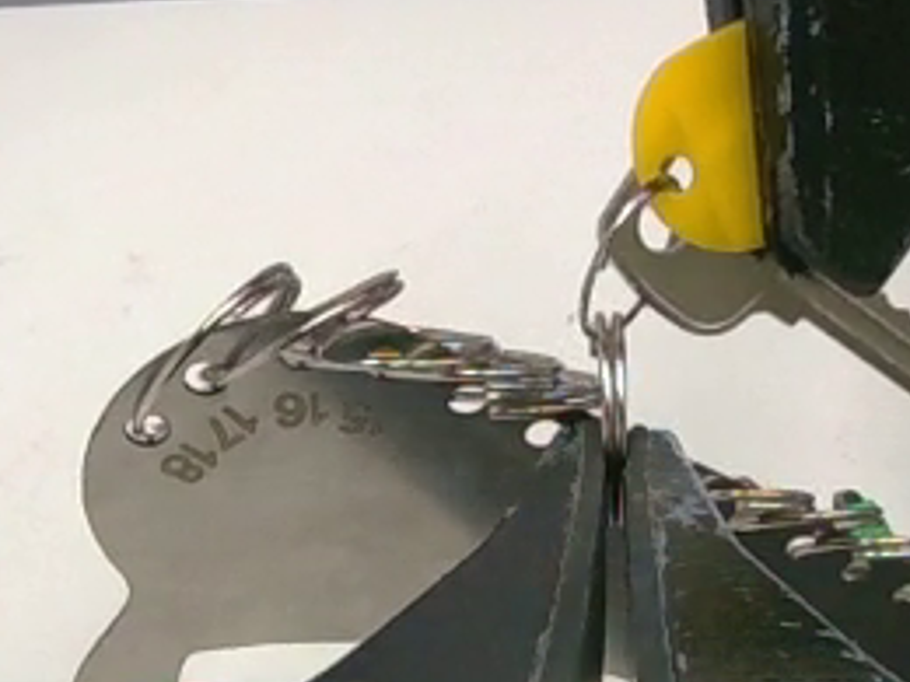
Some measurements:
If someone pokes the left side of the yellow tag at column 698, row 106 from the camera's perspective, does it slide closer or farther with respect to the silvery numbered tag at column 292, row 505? farther
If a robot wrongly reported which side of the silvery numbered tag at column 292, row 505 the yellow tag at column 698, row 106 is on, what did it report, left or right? left
